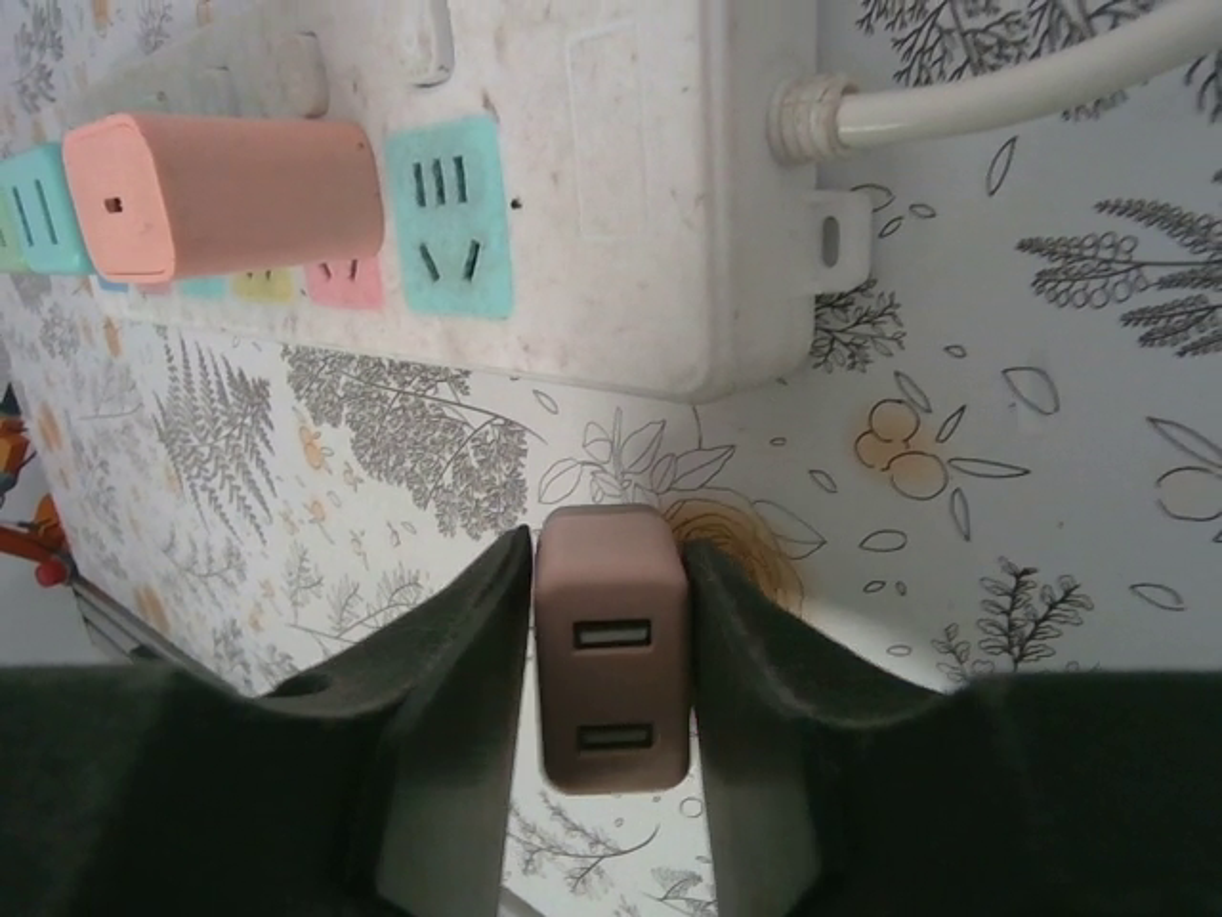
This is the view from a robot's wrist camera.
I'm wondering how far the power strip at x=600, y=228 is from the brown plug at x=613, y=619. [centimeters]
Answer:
6.1
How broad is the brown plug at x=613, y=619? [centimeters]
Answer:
2.4
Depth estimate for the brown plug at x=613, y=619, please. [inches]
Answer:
4.7
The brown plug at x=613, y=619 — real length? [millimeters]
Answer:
50
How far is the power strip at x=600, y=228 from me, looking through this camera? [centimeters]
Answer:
11.5
